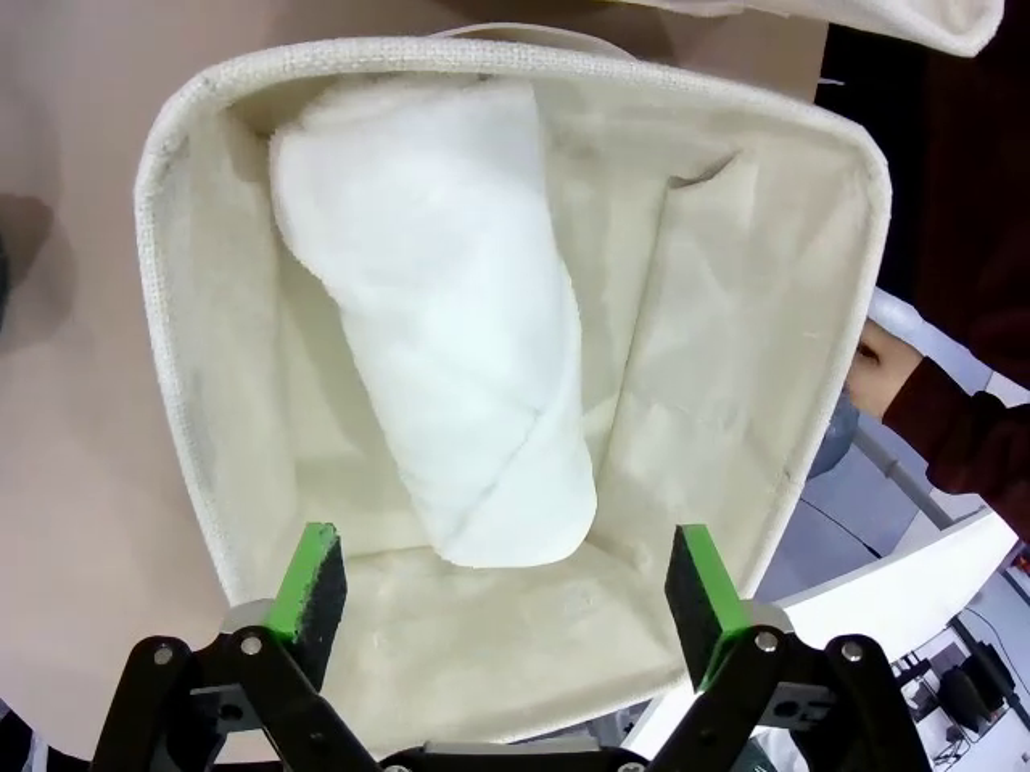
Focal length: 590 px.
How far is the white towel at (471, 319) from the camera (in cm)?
19.3
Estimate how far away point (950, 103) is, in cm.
29.6
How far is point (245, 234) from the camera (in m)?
0.172
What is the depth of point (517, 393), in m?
0.192
